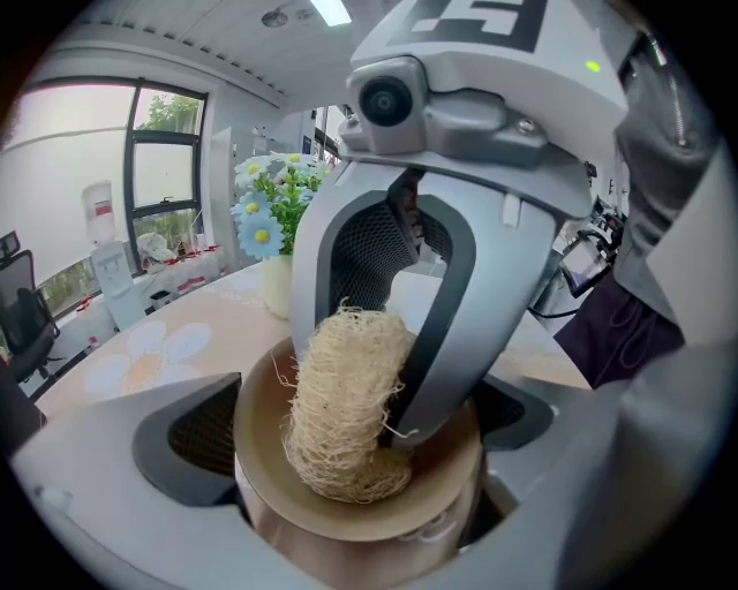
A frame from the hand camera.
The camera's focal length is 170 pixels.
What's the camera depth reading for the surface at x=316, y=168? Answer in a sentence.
In camera coordinates, the surface at x=316, y=168 has a depth of 0.153 m.
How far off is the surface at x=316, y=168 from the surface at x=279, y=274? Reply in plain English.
Straight-line distance, the surface at x=279, y=274 to the surface at x=316, y=168: 0.120 m.
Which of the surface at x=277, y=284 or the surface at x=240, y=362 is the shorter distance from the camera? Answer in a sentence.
In this photo, of the surface at x=277, y=284 and the surface at x=240, y=362, the one closer to the camera is the surface at x=240, y=362.
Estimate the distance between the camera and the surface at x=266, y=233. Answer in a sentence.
Looking through the camera, the surface at x=266, y=233 is about 0.126 m away.
